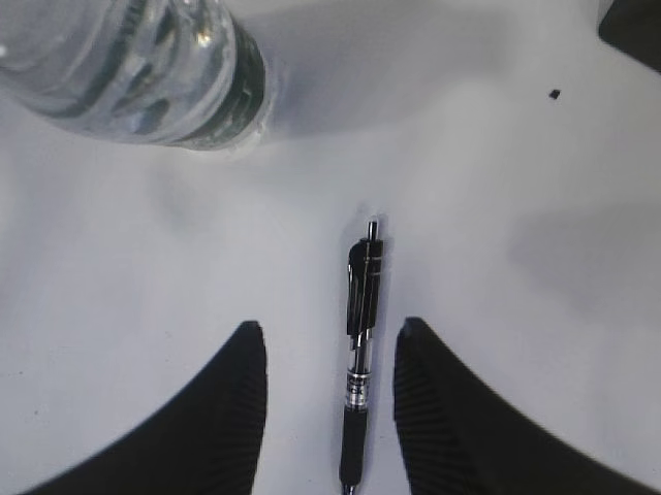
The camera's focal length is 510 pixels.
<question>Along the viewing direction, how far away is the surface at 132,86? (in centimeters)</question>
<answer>12.6 cm, roughly.</answer>
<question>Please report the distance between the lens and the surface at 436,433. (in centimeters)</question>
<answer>8.3 cm.</answer>
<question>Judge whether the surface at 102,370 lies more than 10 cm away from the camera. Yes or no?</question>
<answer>yes</answer>
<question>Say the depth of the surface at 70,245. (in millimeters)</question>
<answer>Its depth is about 262 mm.</answer>
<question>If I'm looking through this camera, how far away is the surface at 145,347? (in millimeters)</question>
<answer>Estimated at 264 mm.</answer>
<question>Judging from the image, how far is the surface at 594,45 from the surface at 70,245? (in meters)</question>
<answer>approx 0.273 m</answer>
